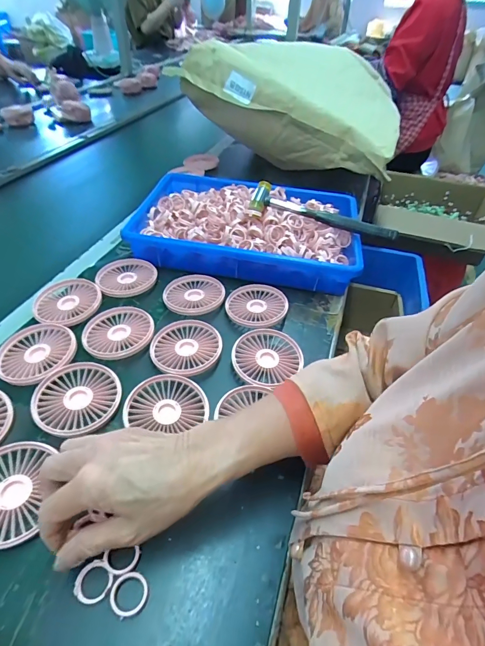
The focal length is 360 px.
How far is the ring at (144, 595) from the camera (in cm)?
27.7
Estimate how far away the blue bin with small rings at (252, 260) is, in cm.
62.3
